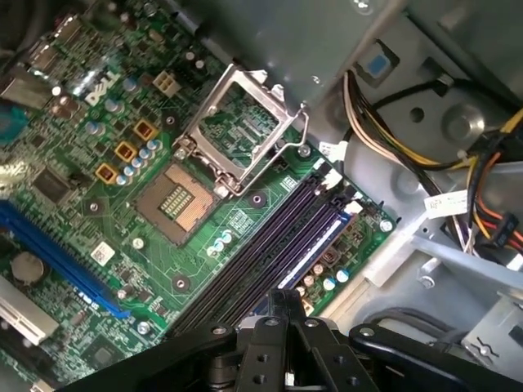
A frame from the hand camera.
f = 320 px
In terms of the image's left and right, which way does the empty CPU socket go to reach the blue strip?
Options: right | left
right
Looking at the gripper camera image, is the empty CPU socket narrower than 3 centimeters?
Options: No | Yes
No
